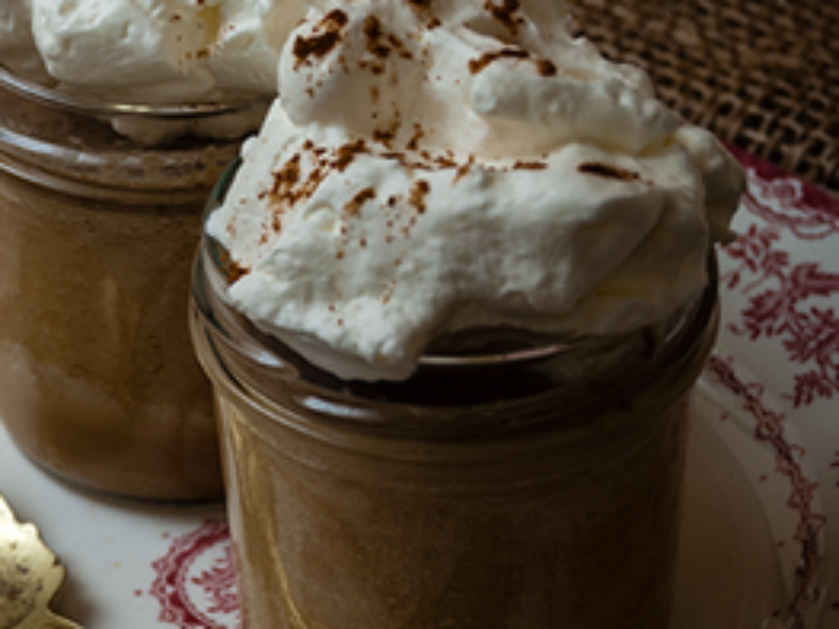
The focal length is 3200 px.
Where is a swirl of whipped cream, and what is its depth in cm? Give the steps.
Position in the image: (464, 180)
Opposite edges: (228, 193), (732, 161)
Apparent size = sqrt((732 - 228)^2 + (193 - 161)^2) = 505 px
Physical size ≈ 6.6 cm
Distance = focal length * physical size / apparent size = 3200 * 6.6 / 505 = 41.8 cm
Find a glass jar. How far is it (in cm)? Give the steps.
Position in the image: (94, 263)
Opposite edges: (74, 97), (113, 493)
Apparent size = sqrt((113 - 74)^2 + (493 - 97)^2) = 398 px
Physical size ≈ 6.1 cm
Distance = focal length * physical size / apparent size = 3200 * 6.1 / 398 = 49.0 cm
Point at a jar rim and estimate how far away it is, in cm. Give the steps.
Position in the image: (454, 375)
Opposite edges: (199, 349), (703, 362)
Apparent size = sqrt((703 - 199)^2 + (362 - 349)^2) = 504 px
Physical size ≈ 6.6 cm
Distance = focal length * physical size / apparent size = 3200 * 6.6 / 504 = 41.9 cm
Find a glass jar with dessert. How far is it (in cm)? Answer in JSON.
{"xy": [457, 368], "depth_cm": 41.5}
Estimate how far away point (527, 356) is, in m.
0.413
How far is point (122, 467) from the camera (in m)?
0.515
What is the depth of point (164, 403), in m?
0.502
